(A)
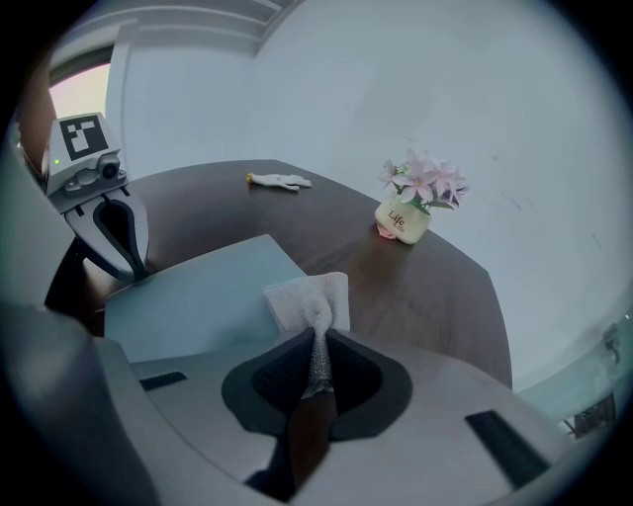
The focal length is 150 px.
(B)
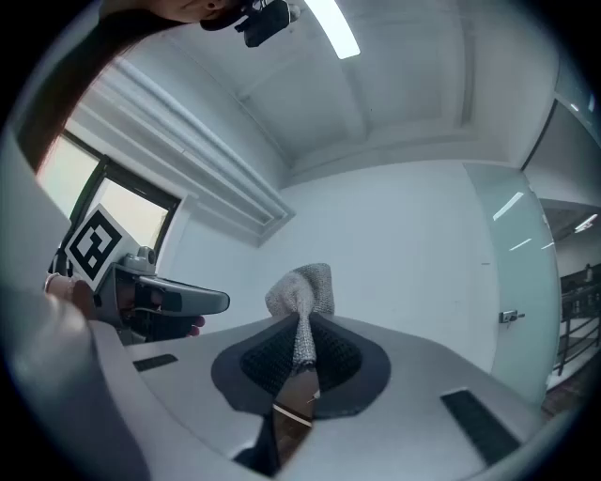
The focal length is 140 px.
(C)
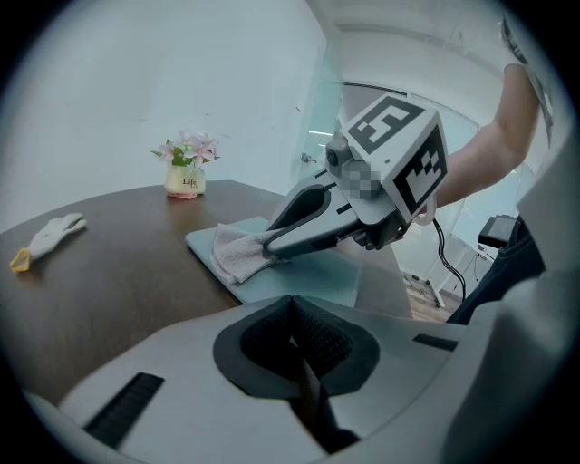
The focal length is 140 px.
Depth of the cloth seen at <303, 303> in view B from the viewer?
Roughly 11.2 cm from the viewpoint.
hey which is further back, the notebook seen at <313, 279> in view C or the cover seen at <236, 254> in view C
The notebook, it's more distant.
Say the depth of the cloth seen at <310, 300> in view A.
Somewhere near 12.9 cm.
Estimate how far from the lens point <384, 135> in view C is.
It's 7.2 cm away.
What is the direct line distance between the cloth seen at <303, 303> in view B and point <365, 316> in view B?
Around 117.5 cm, point to point.
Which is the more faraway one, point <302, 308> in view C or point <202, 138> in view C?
Point <202, 138> in view C is further.
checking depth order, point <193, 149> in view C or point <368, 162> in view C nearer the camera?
Point <368, 162> in view C, by the look of it.
